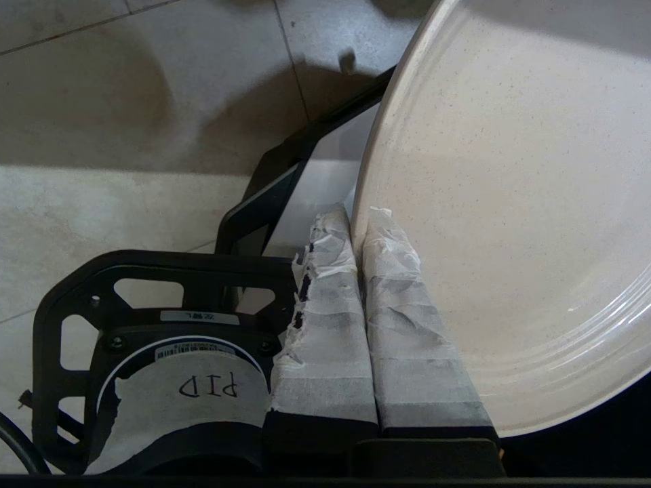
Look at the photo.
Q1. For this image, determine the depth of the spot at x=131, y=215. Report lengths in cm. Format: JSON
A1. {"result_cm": 65.6}

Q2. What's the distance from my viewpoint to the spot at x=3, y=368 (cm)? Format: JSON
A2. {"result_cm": 69.2}

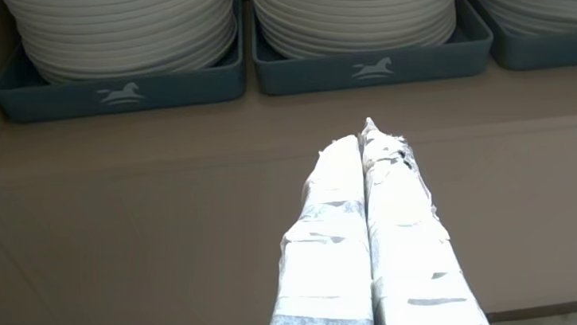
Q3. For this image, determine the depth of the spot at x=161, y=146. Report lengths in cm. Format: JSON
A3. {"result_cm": 51.8}

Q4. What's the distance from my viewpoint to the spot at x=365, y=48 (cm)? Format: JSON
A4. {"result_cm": 54.2}

